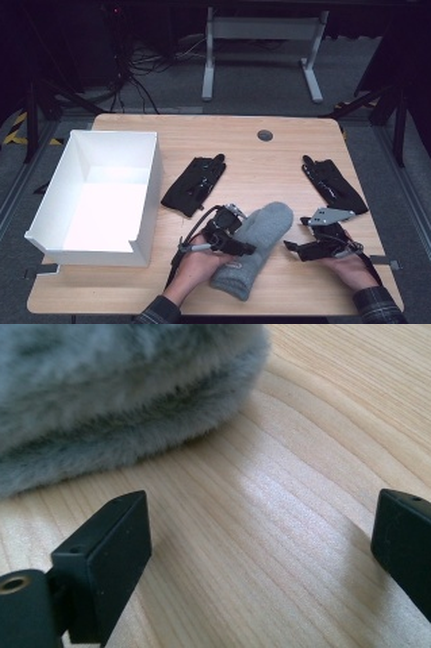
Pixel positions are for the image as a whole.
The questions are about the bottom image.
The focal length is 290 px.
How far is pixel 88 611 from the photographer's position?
6.1 cm

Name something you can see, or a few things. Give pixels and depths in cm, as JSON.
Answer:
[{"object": "sock", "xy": [85, 398], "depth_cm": 9.5}]

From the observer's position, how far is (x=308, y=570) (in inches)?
3.80

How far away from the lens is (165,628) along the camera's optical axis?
9.1cm

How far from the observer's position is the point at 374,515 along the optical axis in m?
0.10

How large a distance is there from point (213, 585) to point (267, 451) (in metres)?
0.06

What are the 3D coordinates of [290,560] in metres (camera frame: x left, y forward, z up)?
(-0.026, 0.098, -0.026)

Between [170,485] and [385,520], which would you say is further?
[170,485]

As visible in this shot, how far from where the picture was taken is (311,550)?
10.0 cm

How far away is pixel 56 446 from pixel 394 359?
0.533 ft

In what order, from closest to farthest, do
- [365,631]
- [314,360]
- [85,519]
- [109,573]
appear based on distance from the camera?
[109,573]
[365,631]
[85,519]
[314,360]

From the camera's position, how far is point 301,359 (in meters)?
0.15

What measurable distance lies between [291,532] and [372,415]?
7.0 cm

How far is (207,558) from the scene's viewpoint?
101 mm

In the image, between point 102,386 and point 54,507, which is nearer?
point 102,386

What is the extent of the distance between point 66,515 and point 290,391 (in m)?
0.11

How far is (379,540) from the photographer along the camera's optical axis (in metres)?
0.09

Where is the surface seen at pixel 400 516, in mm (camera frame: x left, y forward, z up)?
(-49, 74, -8)
